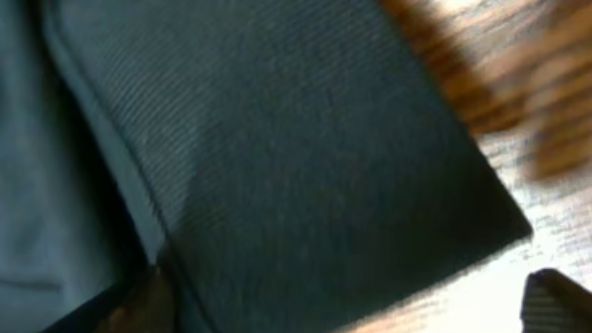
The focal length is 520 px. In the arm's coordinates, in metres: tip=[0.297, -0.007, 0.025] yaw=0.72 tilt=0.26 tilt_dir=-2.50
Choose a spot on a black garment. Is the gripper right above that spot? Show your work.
Black garment: at (134, 97)
Spot straight below the gripper: (371, 225)
Error right in the picture ≈ -0.055 m
Error up in the picture ≈ 0.025 m
Picture right, in the arm's axes = (cos(yaw), sin(yaw)) = (cos(0.72), sin(0.72)) = (0.752, 0.659)
Picture up, in the arm's axes = (-sin(yaw), cos(yaw)) = (-0.659, 0.752)
Move = error right × picture right + error up × picture up = -0.055 × (0.752, 0.659) + 0.025 × (-0.659, 0.752) = (-0.058, -0.017) m
Goal = tip + move = (0.297, -0.007) + (-0.058, -0.017) = (0.239, -0.024) m
Length of the move = √((-0.058)² + (-0.017)²) = 0.060 m
Lined up (within 0.02 m)? 0.060 ≥ 0.02, so no
